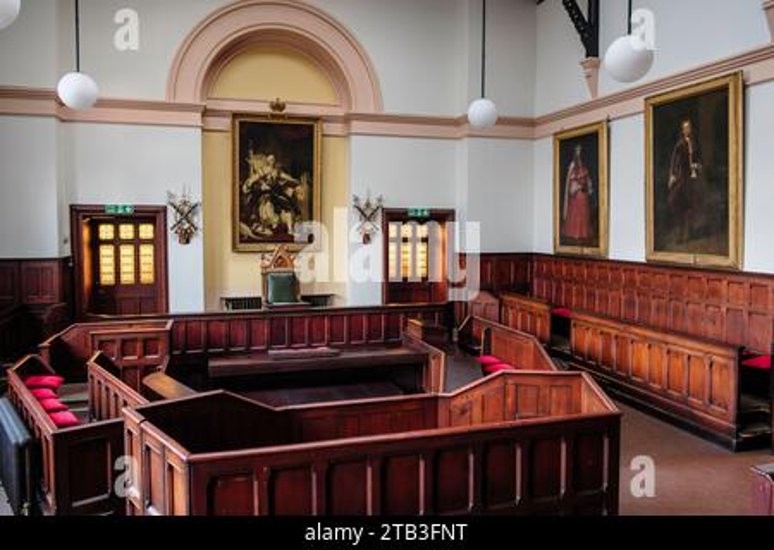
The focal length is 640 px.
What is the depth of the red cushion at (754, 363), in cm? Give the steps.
Opposite edges: (741, 363), (771, 362)
Actual size ≈ 31.3 cm
Apparent size = √((771 - 741)² + (363 - 362)²) = 30 px
Depth = focal length × actual size / apparent size = 640 × 31.3 / 30 = 667.7 cm
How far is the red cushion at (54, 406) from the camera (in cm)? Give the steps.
Opposite edges: (39, 400), (69, 409)
Actual size ≈ 26.4 cm
Apparent size = √((69 - 39)² + (409 - 400)²) = 31 px
Depth = focal length × actual size / apparent size = 640 × 26.4 / 31 = 545.0 cm
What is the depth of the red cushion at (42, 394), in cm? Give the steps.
Opposite edges: (31, 389), (57, 396)
Actual size ≈ 24.5 cm
Apparent size = √((57 - 31)² + (396 - 389)²) = 27 px
Depth = focal length × actual size / apparent size = 640 × 24.5 / 27 = 580.7 cm
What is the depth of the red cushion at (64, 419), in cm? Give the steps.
Opposite edges: (51, 420), (77, 417)
Actual size ≈ 20.5 cm
Apparent size = √((77 - 51)² + (420 - 417)²) = 26 px
Depth = focal length × actual size / apparent size = 640 × 20.5 / 26 = 504.6 cm
